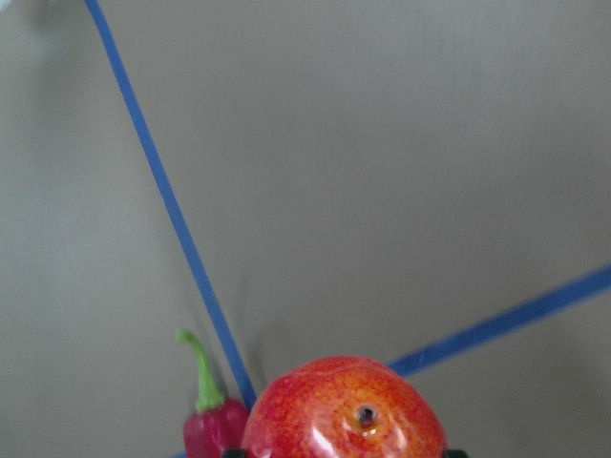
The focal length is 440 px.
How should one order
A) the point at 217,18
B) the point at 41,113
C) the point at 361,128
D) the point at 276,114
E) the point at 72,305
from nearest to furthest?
the point at 361,128 → the point at 276,114 → the point at 217,18 → the point at 72,305 → the point at 41,113

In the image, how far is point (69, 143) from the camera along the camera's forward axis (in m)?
0.35

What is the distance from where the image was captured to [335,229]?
262 mm

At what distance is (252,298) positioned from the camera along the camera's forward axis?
0.922 ft

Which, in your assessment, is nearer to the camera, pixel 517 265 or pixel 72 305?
pixel 517 265

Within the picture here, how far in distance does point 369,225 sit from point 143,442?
8.70 inches

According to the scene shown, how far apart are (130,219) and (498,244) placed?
0.820ft

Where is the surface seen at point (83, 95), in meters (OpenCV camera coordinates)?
(-0.178, -0.106, 0.353)

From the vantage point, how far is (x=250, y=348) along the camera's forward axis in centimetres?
27.9

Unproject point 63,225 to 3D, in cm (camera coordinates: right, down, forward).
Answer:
(-19.4, -0.1, 35.2)

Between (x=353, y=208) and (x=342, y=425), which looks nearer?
(x=342, y=425)

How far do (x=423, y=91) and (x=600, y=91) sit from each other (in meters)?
0.09

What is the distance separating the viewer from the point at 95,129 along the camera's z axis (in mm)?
345

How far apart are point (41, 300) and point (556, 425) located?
1.206 feet

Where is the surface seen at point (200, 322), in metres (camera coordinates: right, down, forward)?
(-0.070, 0.064, 0.295)

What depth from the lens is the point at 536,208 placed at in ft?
0.73

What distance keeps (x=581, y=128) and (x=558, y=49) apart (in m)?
0.04

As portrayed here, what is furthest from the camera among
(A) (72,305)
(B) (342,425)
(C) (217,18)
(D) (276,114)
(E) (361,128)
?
(A) (72,305)

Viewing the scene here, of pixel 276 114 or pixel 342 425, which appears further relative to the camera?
pixel 276 114

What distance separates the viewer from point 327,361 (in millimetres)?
164

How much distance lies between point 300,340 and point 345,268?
5.2 centimetres

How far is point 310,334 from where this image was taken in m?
0.26

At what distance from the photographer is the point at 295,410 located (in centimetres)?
14.6
